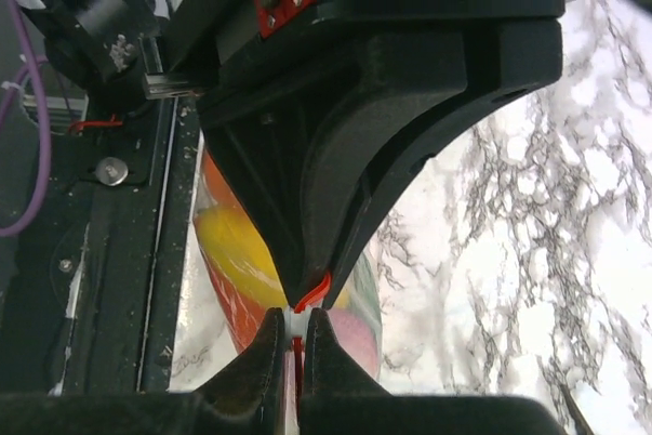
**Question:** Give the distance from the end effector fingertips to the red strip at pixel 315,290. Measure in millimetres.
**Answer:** 13 mm.

